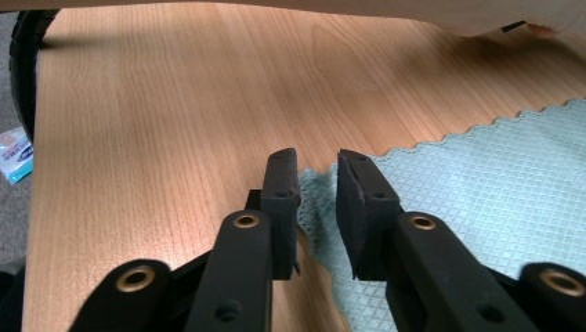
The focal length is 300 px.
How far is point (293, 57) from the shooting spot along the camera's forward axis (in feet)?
0.501

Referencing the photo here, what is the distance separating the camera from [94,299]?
5.1cm

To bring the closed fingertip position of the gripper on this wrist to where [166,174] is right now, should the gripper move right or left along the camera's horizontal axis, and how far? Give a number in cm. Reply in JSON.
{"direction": "left", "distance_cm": 5.7}

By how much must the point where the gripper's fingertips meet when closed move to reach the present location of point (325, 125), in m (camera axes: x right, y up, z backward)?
(0.006, 0.024, -0.019)

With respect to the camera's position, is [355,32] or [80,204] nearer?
[80,204]

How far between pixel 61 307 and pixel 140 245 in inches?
1.07

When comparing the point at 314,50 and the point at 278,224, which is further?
the point at 314,50

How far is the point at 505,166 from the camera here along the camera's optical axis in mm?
124

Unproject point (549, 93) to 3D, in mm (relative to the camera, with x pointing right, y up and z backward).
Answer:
(126, 36, -147)

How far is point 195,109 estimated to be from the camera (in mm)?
133

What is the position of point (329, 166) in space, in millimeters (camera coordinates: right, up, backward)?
(15, 0, -120)

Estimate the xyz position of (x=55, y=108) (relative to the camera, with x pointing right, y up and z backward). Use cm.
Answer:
(-10.3, 2.5, -13.0)

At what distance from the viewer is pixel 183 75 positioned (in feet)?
0.470

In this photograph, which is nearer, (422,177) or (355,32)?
(422,177)

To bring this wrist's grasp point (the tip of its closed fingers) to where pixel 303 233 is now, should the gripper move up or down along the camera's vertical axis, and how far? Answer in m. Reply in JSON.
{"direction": "down", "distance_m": 0.017}

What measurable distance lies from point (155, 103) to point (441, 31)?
6.18 inches

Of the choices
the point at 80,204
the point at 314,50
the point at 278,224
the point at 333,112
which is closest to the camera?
the point at 278,224

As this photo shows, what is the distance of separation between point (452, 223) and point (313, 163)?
0.056 m

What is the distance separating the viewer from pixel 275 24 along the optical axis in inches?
6.53

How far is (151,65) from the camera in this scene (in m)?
0.146

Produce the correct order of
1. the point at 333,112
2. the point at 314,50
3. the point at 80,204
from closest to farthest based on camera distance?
the point at 80,204
the point at 333,112
the point at 314,50

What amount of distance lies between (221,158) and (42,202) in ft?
0.216

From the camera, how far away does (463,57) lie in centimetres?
15.8

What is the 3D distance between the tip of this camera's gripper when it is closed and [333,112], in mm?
39

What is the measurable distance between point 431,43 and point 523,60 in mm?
48

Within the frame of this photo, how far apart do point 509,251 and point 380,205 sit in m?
0.069

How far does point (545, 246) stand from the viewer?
107 mm
